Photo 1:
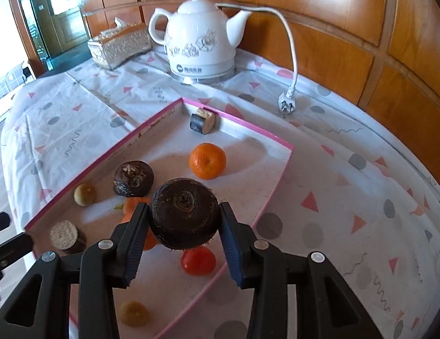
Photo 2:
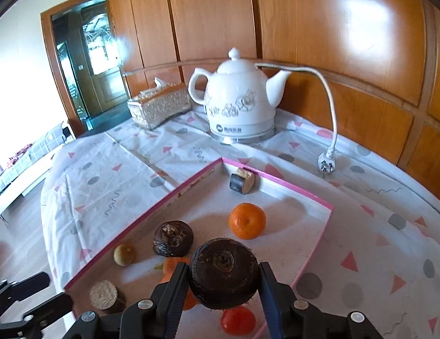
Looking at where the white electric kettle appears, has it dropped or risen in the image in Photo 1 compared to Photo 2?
risen
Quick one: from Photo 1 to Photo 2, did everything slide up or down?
down
